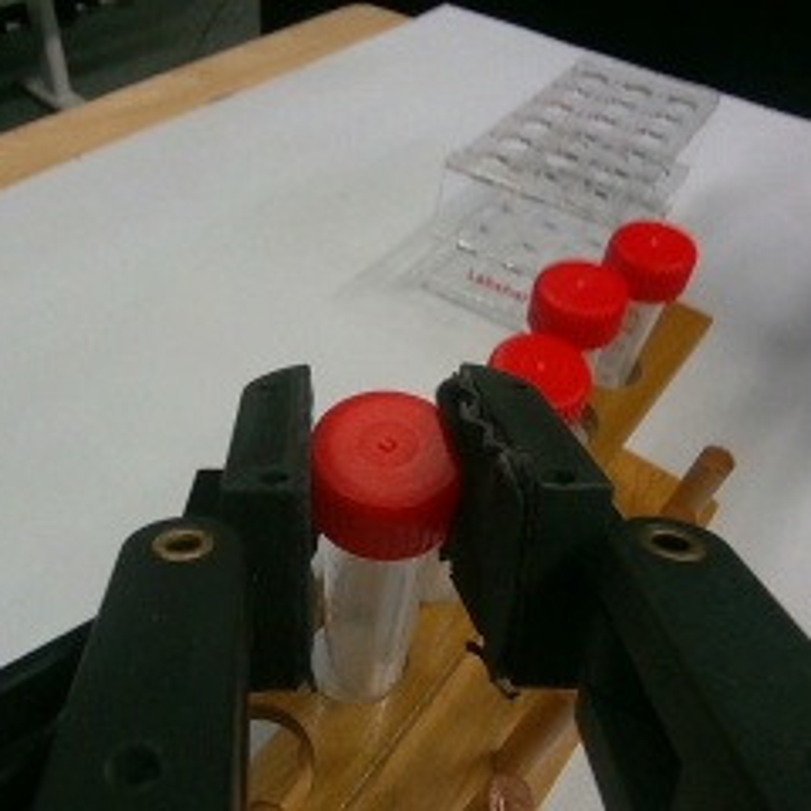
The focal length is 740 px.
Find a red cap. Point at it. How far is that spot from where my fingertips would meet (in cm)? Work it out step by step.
Where the fingertips would meet: at (376, 455), depth ≈ 11.4 cm
Red cap: at (386, 471), depth ≈ 9.1 cm
Ahead = object depth − fingertip depth = 9.1 − 11.4 = -2.3 cm
Right of the fingertips ≈ -0.1 cm
Down from the fingertips ≈ 0.1 cm
Distance = √(ahead² + right² + down²) = √((-2.3)² + (-0.1)² + 0.1²) = 2.3 cm
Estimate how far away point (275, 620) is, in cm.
7.8
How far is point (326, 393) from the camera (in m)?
0.323
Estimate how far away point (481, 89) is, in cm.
54.4
